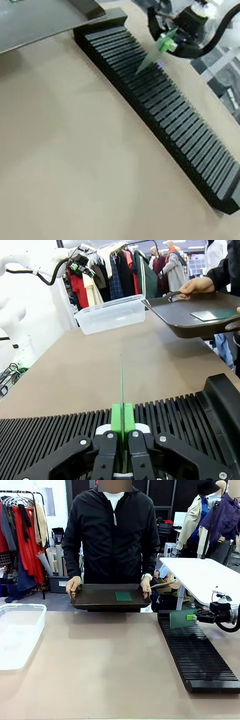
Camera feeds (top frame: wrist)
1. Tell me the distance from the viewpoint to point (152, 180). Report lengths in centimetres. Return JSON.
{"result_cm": 71.9}
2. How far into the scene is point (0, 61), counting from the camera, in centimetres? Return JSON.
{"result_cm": 65.1}
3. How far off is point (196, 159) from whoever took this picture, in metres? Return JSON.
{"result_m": 0.820}
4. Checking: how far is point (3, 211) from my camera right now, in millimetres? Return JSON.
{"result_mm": 480}
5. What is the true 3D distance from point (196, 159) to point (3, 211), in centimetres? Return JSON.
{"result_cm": 44.9}
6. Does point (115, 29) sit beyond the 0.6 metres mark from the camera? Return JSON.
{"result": true}
